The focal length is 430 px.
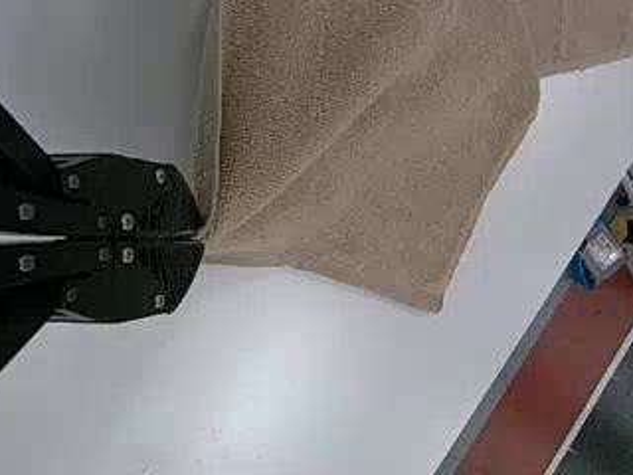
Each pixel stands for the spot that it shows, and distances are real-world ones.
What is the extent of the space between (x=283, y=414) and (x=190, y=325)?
118 millimetres

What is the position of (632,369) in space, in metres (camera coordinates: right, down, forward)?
(2.032, 0.849, 2.610)

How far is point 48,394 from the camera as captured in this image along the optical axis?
268 mm

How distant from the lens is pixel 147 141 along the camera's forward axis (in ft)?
0.847

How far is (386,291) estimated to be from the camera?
1.212 feet

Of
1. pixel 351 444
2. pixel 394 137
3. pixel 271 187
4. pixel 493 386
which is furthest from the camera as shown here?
pixel 493 386

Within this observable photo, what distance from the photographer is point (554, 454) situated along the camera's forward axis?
94.91 inches

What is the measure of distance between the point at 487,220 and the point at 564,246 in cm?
14.3

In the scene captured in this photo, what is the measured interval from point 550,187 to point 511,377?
183.6 centimetres

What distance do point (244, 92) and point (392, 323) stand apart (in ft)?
0.795

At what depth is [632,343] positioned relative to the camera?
251.1 centimetres

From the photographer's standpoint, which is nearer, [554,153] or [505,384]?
[554,153]

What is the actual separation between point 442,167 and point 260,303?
0.614ft

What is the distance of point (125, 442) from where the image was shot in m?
0.298

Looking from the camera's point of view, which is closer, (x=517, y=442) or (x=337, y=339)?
(x=337, y=339)

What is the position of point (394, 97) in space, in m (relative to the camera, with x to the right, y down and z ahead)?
(0.056, -0.100, 0.305)

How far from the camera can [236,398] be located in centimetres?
33.1

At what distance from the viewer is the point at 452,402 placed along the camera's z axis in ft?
1.496

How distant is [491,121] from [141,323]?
0.325m

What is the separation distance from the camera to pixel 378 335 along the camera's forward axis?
38.3 cm

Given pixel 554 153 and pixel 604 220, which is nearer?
pixel 554 153

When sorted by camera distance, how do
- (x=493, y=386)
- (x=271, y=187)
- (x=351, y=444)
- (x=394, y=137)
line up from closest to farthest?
(x=271, y=187), (x=394, y=137), (x=351, y=444), (x=493, y=386)

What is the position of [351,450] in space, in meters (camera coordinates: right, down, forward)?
(0.033, 0.201, 0.403)
